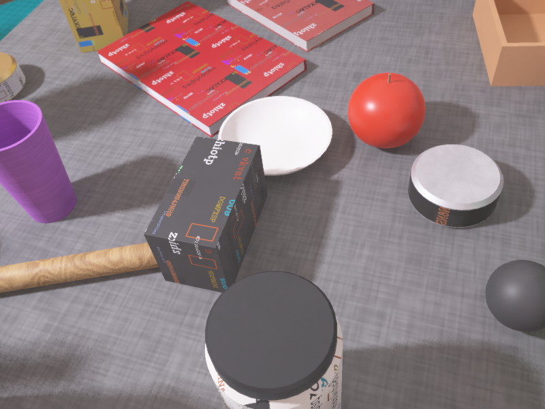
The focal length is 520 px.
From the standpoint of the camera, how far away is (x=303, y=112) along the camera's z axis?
1.985ft

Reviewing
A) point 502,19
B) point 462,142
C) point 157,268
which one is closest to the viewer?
point 157,268

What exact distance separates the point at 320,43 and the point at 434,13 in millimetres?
172

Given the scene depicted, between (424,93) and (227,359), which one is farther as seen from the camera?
(424,93)

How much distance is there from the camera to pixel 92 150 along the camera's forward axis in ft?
2.028

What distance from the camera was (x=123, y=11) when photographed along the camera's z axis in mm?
776

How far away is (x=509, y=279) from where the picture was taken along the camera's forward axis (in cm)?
40.4

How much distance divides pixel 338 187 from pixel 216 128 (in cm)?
16.7

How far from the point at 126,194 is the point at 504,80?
0.456 meters

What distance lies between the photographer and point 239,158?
482mm

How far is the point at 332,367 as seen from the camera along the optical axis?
0.303m

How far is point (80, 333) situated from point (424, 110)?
1.302ft

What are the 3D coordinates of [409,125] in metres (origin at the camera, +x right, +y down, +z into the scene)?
(0.139, -0.080, 0.531)

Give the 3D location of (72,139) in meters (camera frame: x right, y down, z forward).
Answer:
(-0.242, -0.079, 0.635)

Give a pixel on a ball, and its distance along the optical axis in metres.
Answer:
[518, 295], 0.396 metres

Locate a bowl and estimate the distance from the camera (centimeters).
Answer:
(281, 132), 60.3 centimeters

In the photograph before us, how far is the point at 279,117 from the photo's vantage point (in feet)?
2.013

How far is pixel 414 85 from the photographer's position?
53.9 centimetres

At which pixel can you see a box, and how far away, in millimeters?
[209,214], 443 millimeters

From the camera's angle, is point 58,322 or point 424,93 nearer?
point 58,322

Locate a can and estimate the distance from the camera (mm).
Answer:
(455, 185), 490 mm
